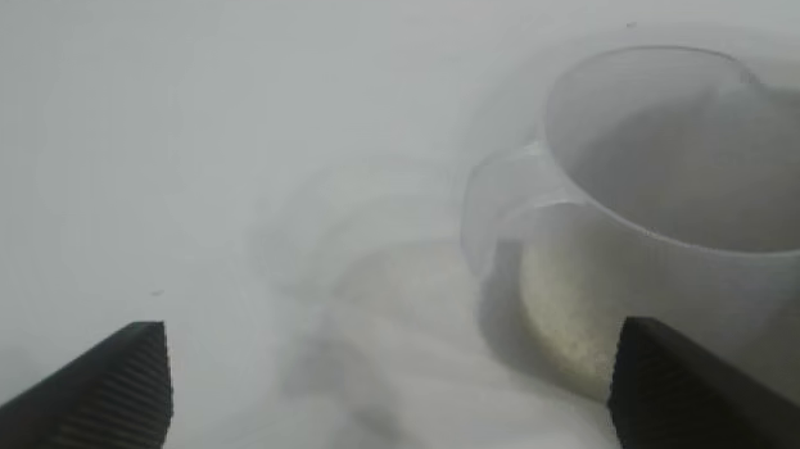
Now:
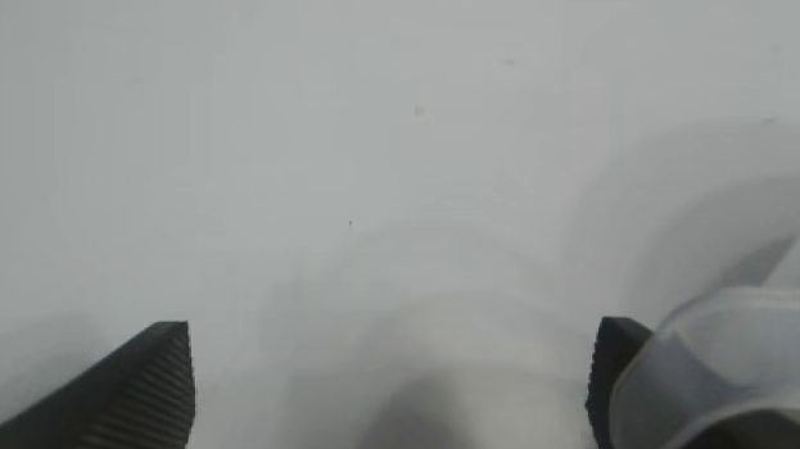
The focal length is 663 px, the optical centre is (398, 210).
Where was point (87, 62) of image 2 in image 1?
[74, 94]
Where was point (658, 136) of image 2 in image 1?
[534, 62]
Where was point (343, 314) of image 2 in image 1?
[296, 238]
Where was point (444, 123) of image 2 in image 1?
[361, 86]
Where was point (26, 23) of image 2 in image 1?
[20, 74]
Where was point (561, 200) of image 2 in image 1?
[457, 127]
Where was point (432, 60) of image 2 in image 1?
[346, 38]
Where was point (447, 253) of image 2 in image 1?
[370, 182]
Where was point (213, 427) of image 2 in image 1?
[213, 325]
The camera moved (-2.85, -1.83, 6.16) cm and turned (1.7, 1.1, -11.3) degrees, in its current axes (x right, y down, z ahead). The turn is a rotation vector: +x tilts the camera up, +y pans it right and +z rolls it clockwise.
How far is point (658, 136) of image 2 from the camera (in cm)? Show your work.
Match in image 1: (534, 62)
Lens distortion: small
Without the rotation = (534, 62) rotated by (-1.7, -1.1, 11.3) degrees = (544, 111)
Disparity in x = 544 − 658 = -114 px
Pixels from centre = 544 − 398 = 146 px
Depth = (focal length × move right − pixels from centre × move ahead) / disparity = (663 × (-2.85) − 146 × 6.16) / (-114) = (-1889.55 − 899.36) / (-114) = -2788.91 / (-114) = 24.5 cm
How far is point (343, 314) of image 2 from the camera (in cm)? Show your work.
Match in image 1: (296, 238)
Lens distortion: small
Without the rotation = (296, 238) rotated by (-1.7, -1.1, 11.3) degrees = (277, 236)
Disparity in y = 236 − 314 = -78 px
Pixels from centre = 236 − 210 = 26 px
Depth = (focal length × move down − pixels from centre × move ahead) / disparity = (663 × (-1.83) − 26 × 6.16) / (-78) = (-1213.29 − 160.16) / (-78) = -1373.45 / (-78) = 17.6 cm
